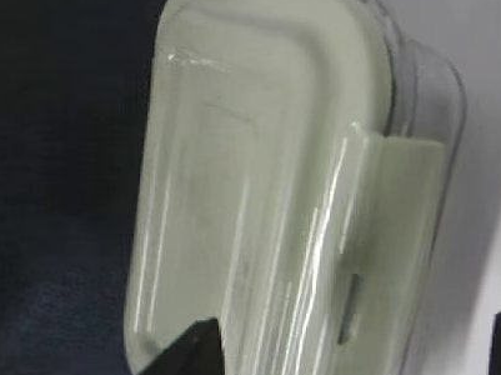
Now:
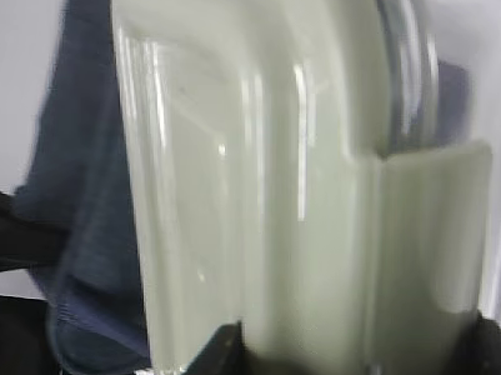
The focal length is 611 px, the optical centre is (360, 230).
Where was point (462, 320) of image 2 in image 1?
on the gripper
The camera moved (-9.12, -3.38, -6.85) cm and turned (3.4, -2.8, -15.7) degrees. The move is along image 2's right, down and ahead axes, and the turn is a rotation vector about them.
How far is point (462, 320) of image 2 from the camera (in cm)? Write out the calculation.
In image 1: it moves with the camera, so can't triangulate
Depth ≈ 10.1 cm
